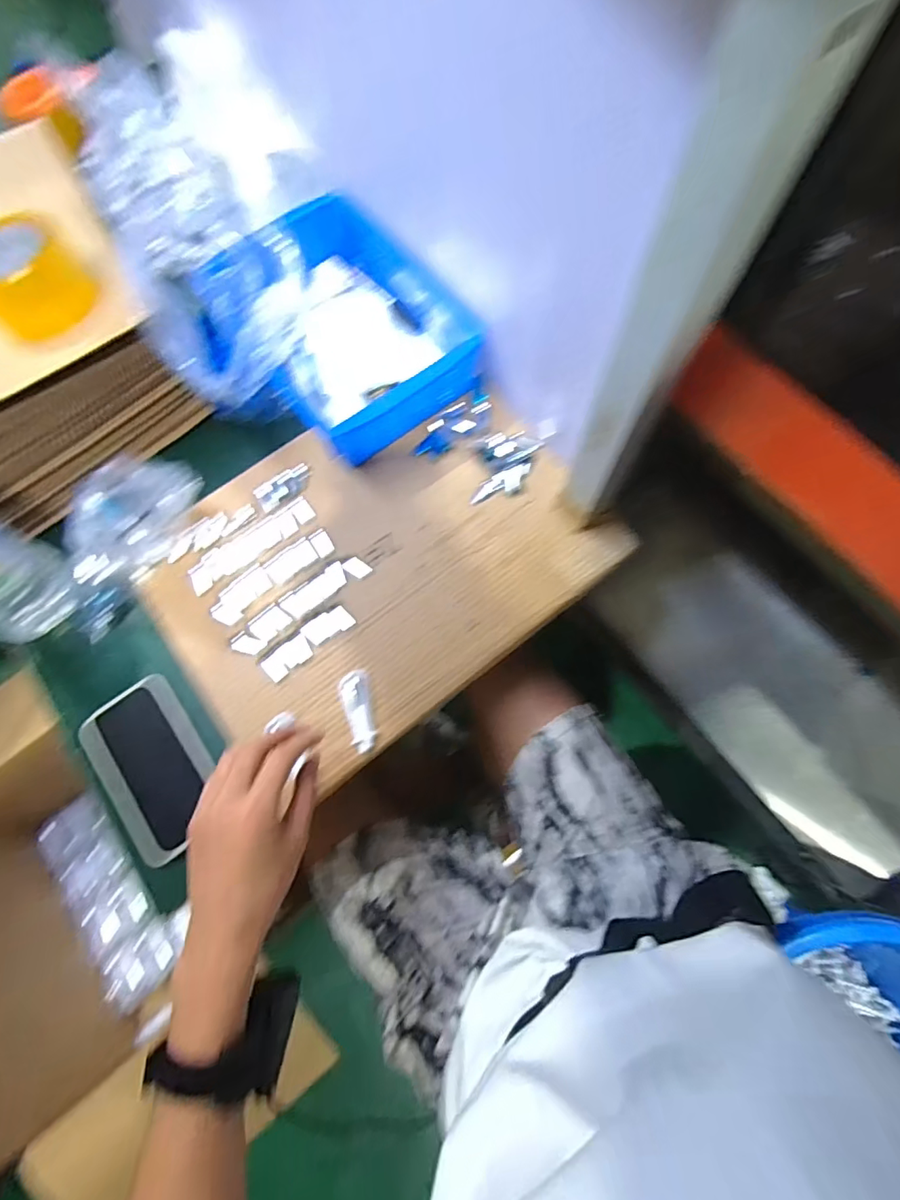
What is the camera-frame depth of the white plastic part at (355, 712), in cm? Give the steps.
Edges: (350, 671), (364, 754)
Actual size across the line of sight ~ 8.6 cm
Size in the image = sqrt((364 - 350)**2 + (754 - 671)**2) = 84 px
Focal length ~ 520 px
Distance from the camera = focal length * actual size / size in the image = 520 * 8.6 / 84 = 53.2 cm
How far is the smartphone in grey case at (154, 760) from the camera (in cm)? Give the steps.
Edges: (104, 705), (184, 852)
Actual size across the line of sight ~ 16.6 cm
Size in the image = sqrt((184 - 104)**2 + (852 - 705)**2) = 167 px
Distance from the camera = focal length * actual size / size in the image = 520 * 16.6 / 167 = 51.7 cm
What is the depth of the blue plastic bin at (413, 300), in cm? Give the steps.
Edges: (276, 223), (455, 402)
Actual size across the line of sight ~ 30.1 cm
Size in the image = sqrt((455 - 276)**2 + (402 - 223)**2) = 253 px
Distance from the camera = focal length * actual size / size in the image = 520 * 30.1 / 253 = 61.9 cm
